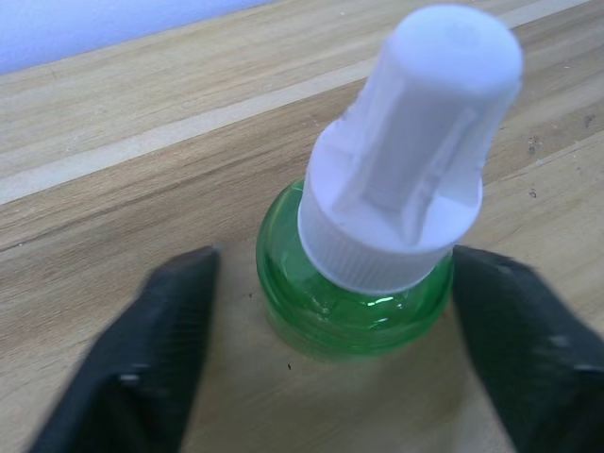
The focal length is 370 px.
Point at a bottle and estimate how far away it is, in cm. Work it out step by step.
Pixel: (357, 240)
Endpoints: (311, 153), (478, 211)
Size in pixels = sqrt((478 - 311)^2 + (211 - 153)^2) = 177 px
Physical size: about 3.0 cm
Depth = focal length * physical size / size in pixels = 370 * 3.0 / 177 = 6.3 cm
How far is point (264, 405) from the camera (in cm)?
9.4
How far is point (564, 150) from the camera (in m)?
0.135
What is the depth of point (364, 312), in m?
0.075
